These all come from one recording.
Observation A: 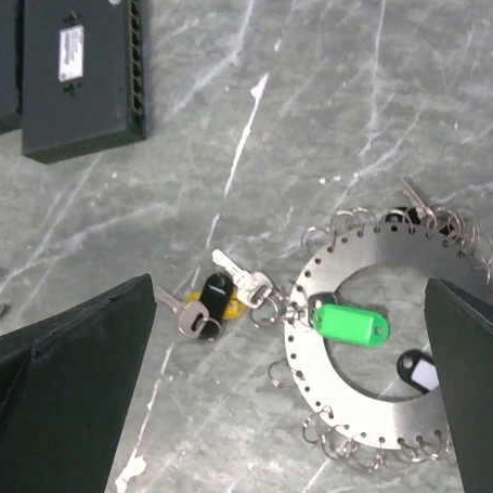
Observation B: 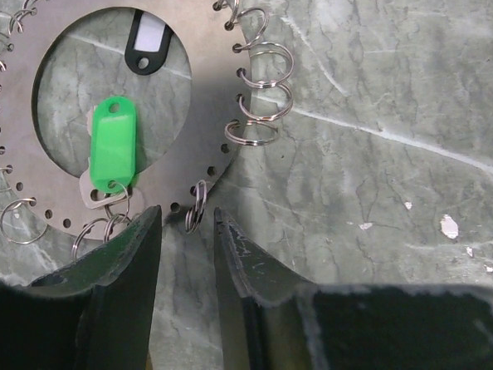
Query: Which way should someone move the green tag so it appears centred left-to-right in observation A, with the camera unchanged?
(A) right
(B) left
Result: B
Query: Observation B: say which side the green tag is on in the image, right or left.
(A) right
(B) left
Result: B
